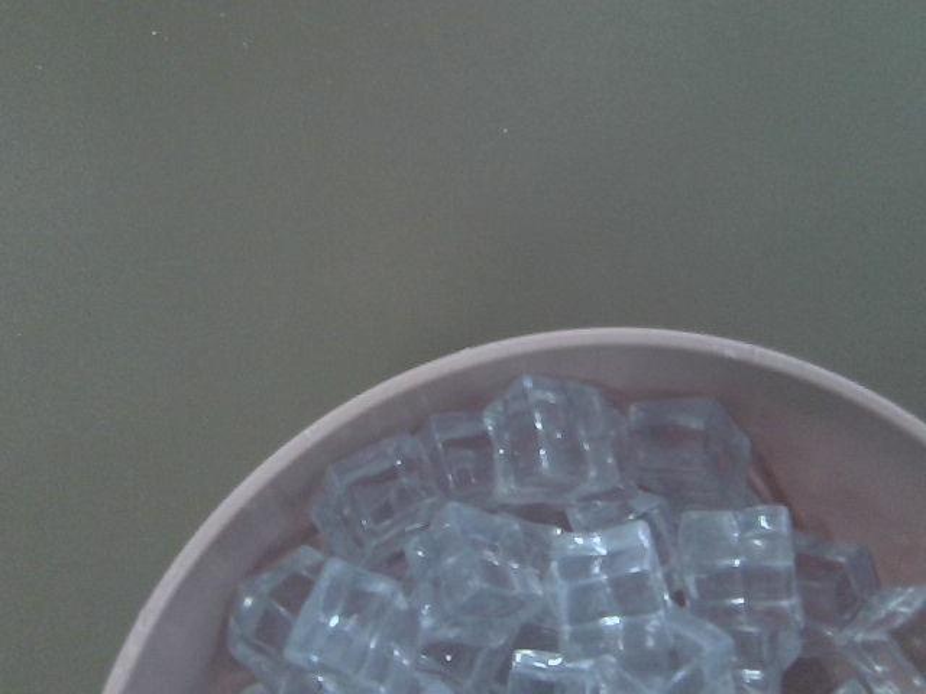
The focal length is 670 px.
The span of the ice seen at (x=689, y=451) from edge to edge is 29 mm.
